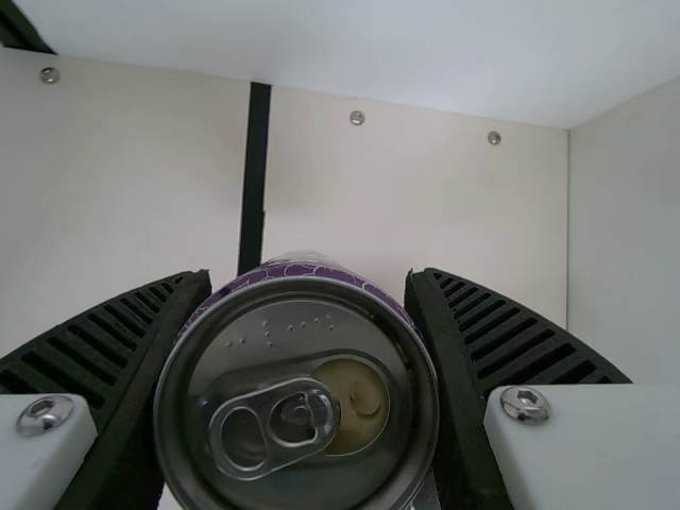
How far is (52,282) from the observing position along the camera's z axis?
0.322 metres

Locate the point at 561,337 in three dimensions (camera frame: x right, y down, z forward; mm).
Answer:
(44, 17, 83)

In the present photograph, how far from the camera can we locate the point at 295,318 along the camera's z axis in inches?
3.35

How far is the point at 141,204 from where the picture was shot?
1.114 ft

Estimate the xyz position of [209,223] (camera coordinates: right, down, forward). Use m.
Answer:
(-0.110, -0.026, 0.349)

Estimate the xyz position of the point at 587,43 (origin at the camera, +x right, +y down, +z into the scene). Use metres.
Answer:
(0.172, -0.148, 0.289)

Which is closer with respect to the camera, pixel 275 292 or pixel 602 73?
pixel 275 292

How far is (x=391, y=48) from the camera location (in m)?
0.307

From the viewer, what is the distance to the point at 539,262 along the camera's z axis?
1.344 ft

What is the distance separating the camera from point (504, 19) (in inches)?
10.61

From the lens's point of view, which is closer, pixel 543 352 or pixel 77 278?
pixel 543 352

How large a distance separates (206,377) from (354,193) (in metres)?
0.308

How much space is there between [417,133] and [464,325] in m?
0.332

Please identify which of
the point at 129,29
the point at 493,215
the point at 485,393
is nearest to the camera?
the point at 485,393

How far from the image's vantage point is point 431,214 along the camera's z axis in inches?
15.37

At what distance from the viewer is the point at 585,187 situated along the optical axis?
401mm

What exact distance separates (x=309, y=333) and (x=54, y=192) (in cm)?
33.4

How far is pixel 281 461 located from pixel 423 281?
57mm

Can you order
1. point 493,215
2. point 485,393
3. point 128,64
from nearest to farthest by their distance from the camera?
1. point 485,393
2. point 128,64
3. point 493,215

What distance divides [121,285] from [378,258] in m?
0.215

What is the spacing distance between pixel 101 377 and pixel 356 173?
321mm

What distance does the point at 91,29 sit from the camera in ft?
0.985

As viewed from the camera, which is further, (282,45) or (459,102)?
(459,102)
